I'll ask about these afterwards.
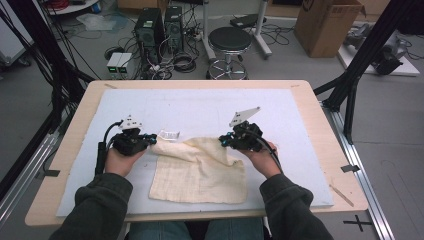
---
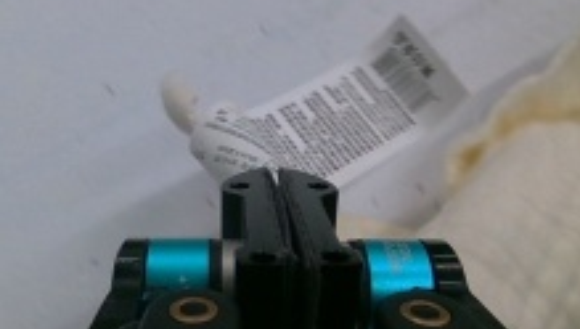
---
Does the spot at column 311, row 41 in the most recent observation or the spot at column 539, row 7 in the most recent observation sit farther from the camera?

spot at column 539, row 7 in the most recent observation

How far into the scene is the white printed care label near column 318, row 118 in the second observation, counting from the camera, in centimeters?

20.4

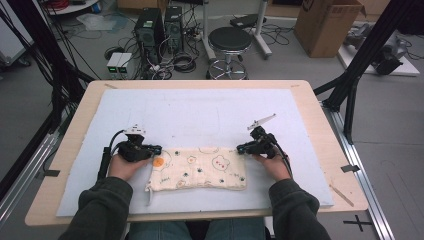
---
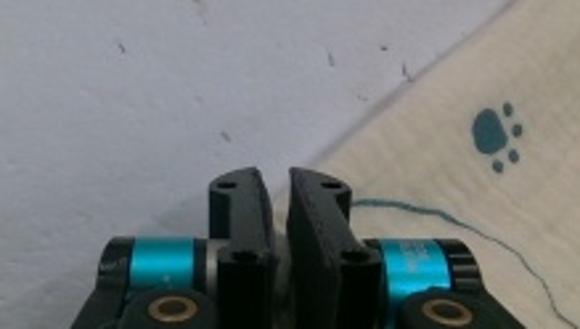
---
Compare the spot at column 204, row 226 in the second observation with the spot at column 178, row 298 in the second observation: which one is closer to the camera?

spot at column 178, row 298 in the second observation

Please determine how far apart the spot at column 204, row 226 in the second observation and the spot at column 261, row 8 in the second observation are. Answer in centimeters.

10.4

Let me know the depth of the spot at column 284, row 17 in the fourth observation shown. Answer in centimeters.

15.1

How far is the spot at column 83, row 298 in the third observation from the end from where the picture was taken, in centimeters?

14.9

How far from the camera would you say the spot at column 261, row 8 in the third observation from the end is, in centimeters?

23.4

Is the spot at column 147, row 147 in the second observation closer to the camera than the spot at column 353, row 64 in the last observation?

No

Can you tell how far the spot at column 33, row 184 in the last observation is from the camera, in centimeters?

10.5

